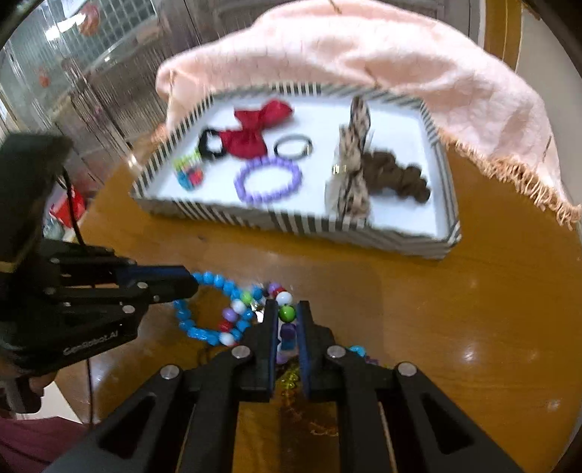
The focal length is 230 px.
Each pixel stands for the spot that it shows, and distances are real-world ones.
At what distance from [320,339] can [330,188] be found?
14.8 cm

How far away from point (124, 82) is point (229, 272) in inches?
42.60

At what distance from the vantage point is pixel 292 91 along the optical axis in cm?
29.0

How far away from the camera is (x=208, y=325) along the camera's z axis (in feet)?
0.555

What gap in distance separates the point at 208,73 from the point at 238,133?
0.215m

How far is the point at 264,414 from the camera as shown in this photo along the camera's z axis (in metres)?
0.127

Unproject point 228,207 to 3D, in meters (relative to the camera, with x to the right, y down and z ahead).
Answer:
(-0.051, -0.024, 0.183)

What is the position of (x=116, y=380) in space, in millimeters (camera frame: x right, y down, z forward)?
(-173, 141, 145)

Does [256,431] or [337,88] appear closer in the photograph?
[256,431]

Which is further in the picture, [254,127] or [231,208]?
[254,127]

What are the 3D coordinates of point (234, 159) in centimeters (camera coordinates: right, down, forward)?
(-6.7, -9.3, 26.2)

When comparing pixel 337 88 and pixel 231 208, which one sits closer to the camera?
pixel 231 208

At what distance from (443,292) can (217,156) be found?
0.922 ft

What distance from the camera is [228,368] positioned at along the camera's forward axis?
6.7 centimetres

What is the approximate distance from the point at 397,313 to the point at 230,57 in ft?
1.384

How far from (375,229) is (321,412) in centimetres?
13.5

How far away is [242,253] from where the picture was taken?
199 millimetres

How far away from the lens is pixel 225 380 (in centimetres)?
6.1

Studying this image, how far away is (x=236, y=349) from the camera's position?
77 millimetres

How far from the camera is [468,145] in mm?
229

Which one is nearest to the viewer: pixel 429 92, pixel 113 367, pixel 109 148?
pixel 113 367

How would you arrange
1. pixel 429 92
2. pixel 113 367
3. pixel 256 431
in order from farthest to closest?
pixel 429 92 > pixel 113 367 > pixel 256 431

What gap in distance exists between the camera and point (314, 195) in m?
0.216
